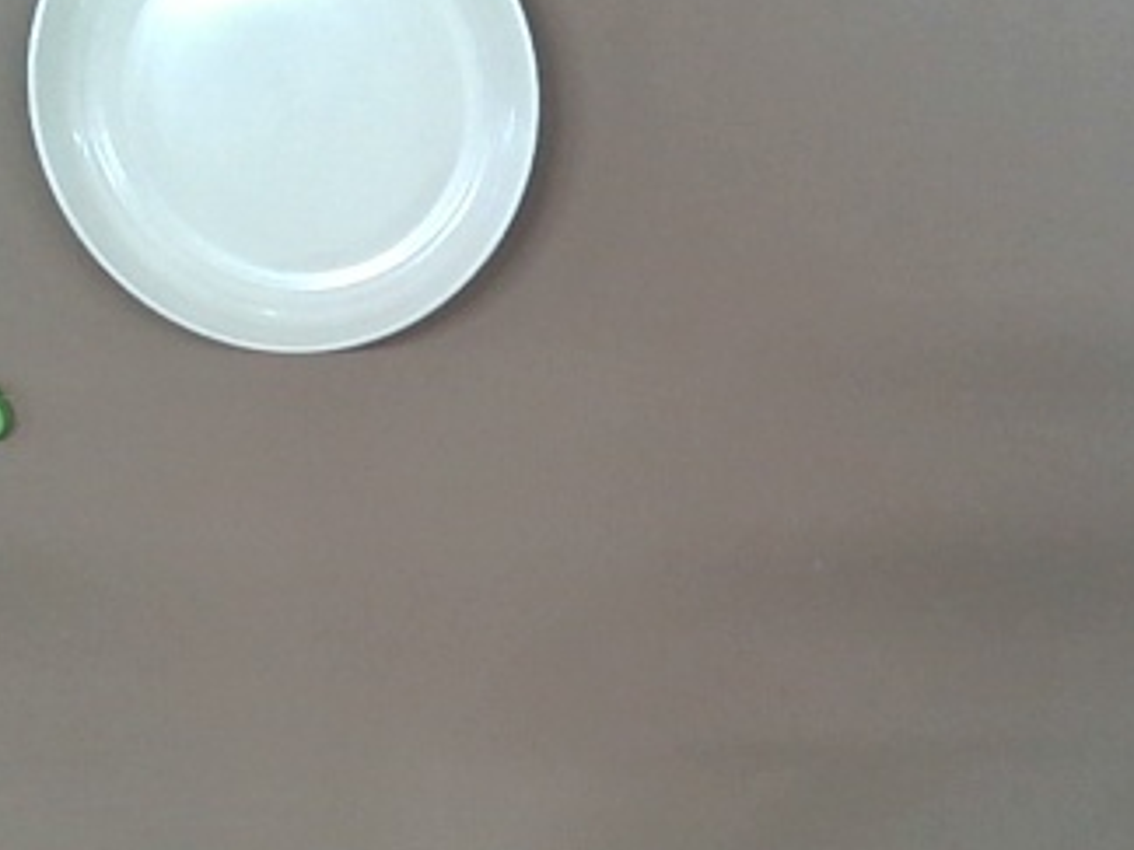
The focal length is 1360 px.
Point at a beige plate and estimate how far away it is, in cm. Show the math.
Position in the image: (288, 89)
Edges: (26, 92), (540, 92)
Apparent size = 540 - 26 = 514 px
Real size ≈ 20.0 cm
Distance from the camera = focal length × real size / apparent size = 1360 × 20.0 / 514 = 52.9 cm
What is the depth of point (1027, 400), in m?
0.589
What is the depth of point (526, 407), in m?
0.591
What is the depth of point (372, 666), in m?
0.628
